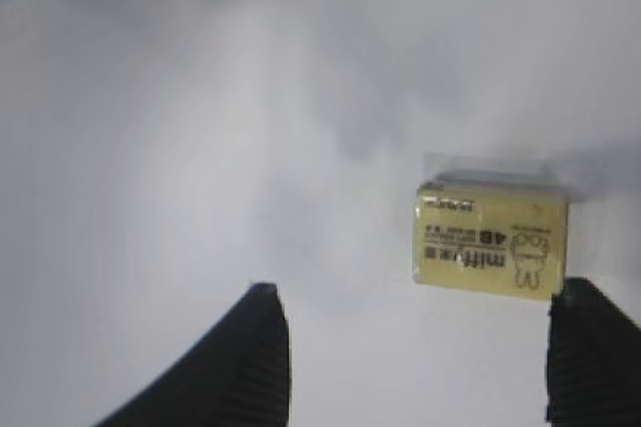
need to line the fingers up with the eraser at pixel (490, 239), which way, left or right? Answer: right
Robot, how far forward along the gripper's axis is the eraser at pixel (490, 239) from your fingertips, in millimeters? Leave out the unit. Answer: 16
